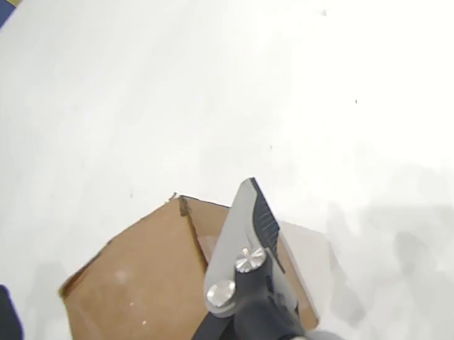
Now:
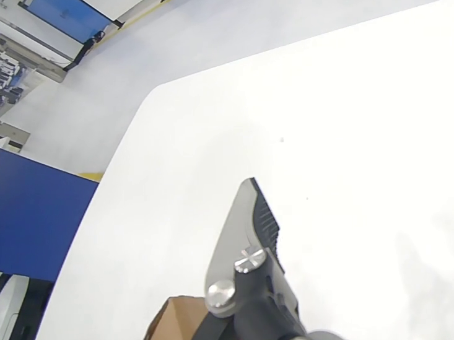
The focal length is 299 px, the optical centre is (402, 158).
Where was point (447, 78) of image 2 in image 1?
out of view
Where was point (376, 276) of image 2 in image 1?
[452, 227]
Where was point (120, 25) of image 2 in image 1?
out of view
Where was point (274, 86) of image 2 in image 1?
out of view
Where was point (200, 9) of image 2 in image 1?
out of view
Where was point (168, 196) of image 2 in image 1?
[128, 38]
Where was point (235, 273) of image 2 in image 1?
on the gripper
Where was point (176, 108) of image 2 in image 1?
out of view
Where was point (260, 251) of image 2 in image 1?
on the gripper
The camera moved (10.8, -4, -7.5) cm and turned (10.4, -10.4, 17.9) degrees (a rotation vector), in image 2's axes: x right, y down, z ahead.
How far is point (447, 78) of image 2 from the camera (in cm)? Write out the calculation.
Same point in image 1: out of view, so can't triangulate
Estimated depth ≈ 31.8 cm
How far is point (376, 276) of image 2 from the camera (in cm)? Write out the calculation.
Same point in image 1: (452, 227)
Lens distortion: small
Without the rotation = (452, 227) rotated by (-10.4, 10.4, -17.9) degrees = (545, 262)
Parallax in x = 545 - 376 = 169 px
Pixels from centre = 545 - 402 = 143 px
Depth = (focal length · move right - pixels from centre · move ahead) / parallax = (299 · 10.8 - 143 · (-7.5)) / 169 = (3229.2 - (-1072.5)) / 169 = 4301.7 / 169 = 25.5 cm
